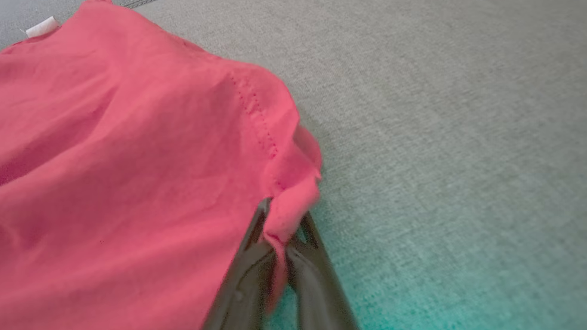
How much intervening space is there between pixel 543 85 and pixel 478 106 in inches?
1.32

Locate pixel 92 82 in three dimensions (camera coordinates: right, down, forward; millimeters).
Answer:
(-107, -44, 152)

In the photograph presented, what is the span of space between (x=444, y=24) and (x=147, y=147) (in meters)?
0.164

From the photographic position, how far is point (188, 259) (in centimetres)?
9.6

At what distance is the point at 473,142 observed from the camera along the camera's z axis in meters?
0.112

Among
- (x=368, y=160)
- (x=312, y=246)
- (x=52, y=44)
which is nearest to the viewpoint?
(x=312, y=246)

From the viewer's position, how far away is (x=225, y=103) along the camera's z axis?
0.120 meters

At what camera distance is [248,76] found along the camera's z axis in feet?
0.406

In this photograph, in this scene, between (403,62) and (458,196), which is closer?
(458,196)

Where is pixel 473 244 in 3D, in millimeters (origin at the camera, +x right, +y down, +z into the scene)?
(54, 24, 89)

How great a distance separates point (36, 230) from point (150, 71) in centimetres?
7.9

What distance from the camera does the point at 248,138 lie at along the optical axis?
11.6 cm

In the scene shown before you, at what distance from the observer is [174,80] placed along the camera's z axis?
12.0 cm

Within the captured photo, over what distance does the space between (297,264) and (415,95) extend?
0.307 ft

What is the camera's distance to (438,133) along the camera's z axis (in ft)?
0.380

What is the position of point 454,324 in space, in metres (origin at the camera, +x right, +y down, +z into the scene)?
(0.042, 0.042, 0.076)

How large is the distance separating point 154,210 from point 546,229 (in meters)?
0.130

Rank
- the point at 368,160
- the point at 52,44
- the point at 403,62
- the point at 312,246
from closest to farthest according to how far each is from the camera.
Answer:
the point at 312,246 < the point at 368,160 < the point at 403,62 < the point at 52,44

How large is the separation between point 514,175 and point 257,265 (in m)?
0.091

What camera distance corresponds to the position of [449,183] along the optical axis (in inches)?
4.02

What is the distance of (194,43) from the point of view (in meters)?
0.177

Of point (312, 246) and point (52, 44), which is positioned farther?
point (52, 44)
